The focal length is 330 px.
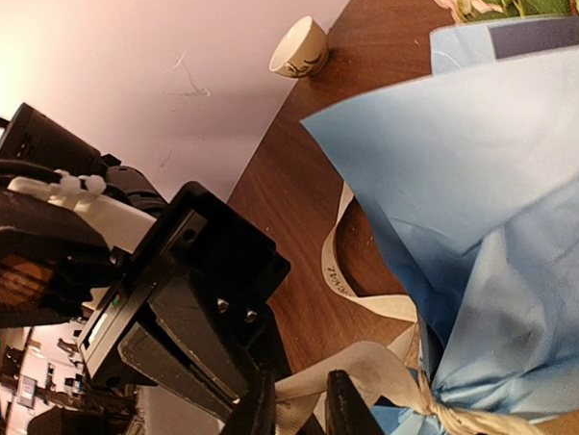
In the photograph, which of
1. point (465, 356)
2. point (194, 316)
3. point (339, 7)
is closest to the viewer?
point (194, 316)

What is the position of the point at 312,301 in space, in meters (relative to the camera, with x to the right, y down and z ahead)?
(0.023, 0.086, 0.327)

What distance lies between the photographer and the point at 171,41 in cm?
52.6

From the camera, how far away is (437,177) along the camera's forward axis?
0.110 metres

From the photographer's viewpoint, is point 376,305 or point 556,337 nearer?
point 556,337

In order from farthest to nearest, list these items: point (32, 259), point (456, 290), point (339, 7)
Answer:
1. point (339, 7)
2. point (456, 290)
3. point (32, 259)

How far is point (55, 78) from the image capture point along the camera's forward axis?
48.0cm

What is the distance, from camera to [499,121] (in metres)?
0.078

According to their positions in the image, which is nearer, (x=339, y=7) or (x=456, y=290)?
(x=456, y=290)

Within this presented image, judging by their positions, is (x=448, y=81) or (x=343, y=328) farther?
(x=343, y=328)

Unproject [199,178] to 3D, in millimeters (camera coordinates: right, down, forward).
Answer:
(-190, -81, 668)

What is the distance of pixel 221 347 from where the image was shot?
0.337ft

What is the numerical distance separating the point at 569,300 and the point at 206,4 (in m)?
0.663

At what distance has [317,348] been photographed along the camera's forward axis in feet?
0.964

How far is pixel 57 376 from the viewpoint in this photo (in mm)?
2492

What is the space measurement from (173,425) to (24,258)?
1.927 feet

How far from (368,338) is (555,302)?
162mm

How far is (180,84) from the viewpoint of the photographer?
56.9 centimetres

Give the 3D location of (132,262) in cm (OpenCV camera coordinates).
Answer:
(-6.5, 1.9, 12.4)

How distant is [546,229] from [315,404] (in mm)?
112

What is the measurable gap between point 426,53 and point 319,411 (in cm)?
35.3

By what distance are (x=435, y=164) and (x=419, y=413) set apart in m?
0.122

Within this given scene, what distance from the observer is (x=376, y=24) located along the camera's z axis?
41.6cm
